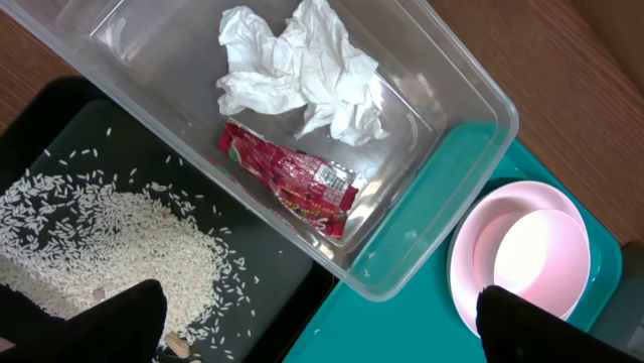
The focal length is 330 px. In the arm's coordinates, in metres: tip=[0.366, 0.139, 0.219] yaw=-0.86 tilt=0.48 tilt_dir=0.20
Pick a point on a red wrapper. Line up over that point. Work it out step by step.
Red wrapper: at (309, 185)
Spot straight below the gripper: (275, 224)
Error right in the image ≈ 0.039 m
Error up in the image ≈ 0.022 m
Image right, in the arm's axes = (cos(yaw), sin(yaw)) = (cos(-0.86), sin(-0.86)) = (0.652, -0.758)
Image up, in the arm's axes = (-sin(yaw), cos(yaw)) = (0.758, 0.652)
Move = error right × image right + error up × image up = 0.039 × (0.652, -0.758) + 0.022 × (0.758, 0.652) = (0.042, -0.015) m
Target = tip + move = (0.366, 0.139) + (0.042, -0.015) = (0.408, 0.124) m
Length of the move = √(0.042² + (-0.015)²) = 0.045 m
Lined up before moving (within 0.02 m)? 0.045 ≥ 0.02, so no
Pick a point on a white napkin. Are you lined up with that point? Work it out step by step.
White napkin: at (298, 69)
Spot straight below the gripper: (275, 224)
Error right in the image ≈ 0.022 m
Error up in the image ≈ 0.117 m
Image right, in the arm's axes = (cos(yaw), sin(yaw)) = (cos(-0.86), sin(-0.86)) = (0.652, -0.758)
Image up, in the arm's axes = (-sin(yaw), cos(yaw)) = (0.758, 0.652)
Move = error right × image right + error up × image up = 0.022 × (0.652, -0.758) + 0.117 × (0.758, 0.652) = (0.103, 0.060) m
Target = tip + move = (0.366, 0.139) + (0.103, 0.060) = (0.469, 0.199) m
Length of the move = √(0.103² + 0.060²) = 0.119 m
Lined up (within 0.02 m)? 0.119 ≥ 0.02, so no
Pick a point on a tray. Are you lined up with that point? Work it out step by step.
Tray: at (408, 329)
Spot straight below the gripper: (275, 224)
Error right in the image ≈ 0.154 m
Error up in the image ≈ -0.137 m
Image right, in the arm's axes = (cos(yaw), sin(yaw)) = (cos(-0.86), sin(-0.86)) = (0.652, -0.758)
Image up, in the arm's axes = (-sin(yaw), cos(yaw)) = (0.758, 0.652)
Move = error right × image right + error up × image up = 0.154 × (0.652, -0.758) + (-0.137) × (0.758, 0.652) = (-0.003, -0.206) m
Target = tip + move = (0.366, 0.139) + (-0.003, -0.206) = (0.363, -0.067) m
Length of the move = √((-0.003)² + (-0.206)²) = 0.206 m
Lined up (within 0.02 m)? 0.206 ≥ 0.02, so no
